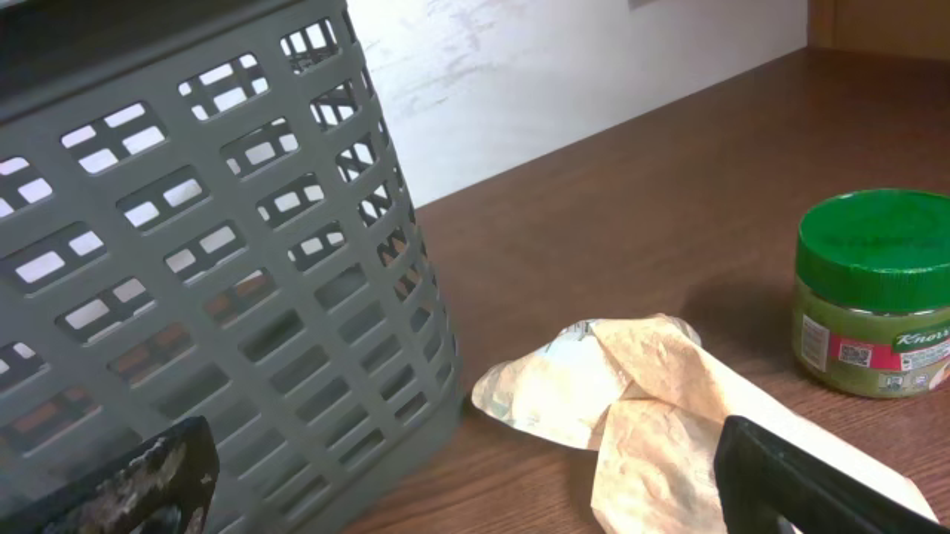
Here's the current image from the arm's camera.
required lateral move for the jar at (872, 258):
right
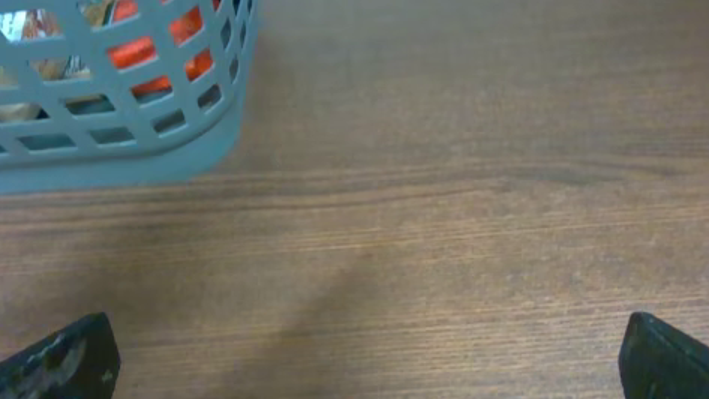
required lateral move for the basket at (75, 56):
left
